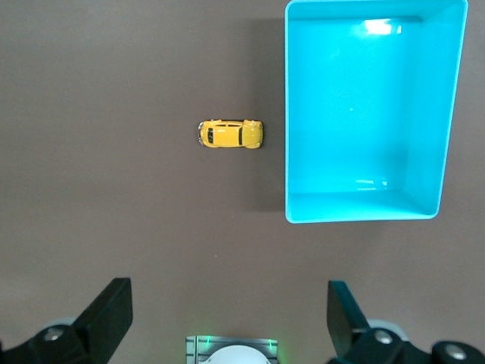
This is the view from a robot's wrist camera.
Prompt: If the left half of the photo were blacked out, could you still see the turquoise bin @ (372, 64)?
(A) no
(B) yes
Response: (B)

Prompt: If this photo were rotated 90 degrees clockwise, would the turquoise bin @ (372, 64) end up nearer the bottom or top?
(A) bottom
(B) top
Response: (A)

